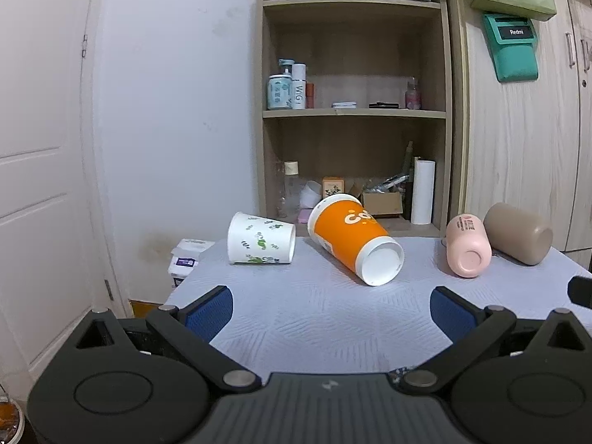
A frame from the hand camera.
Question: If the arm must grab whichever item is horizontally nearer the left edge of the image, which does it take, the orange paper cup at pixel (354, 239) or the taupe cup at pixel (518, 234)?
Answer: The orange paper cup.

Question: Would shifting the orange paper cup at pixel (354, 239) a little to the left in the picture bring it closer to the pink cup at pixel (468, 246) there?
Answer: No.

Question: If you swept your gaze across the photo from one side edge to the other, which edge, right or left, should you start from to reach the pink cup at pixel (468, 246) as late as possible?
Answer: Left.

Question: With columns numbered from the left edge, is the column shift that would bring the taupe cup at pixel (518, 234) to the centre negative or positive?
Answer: Negative.

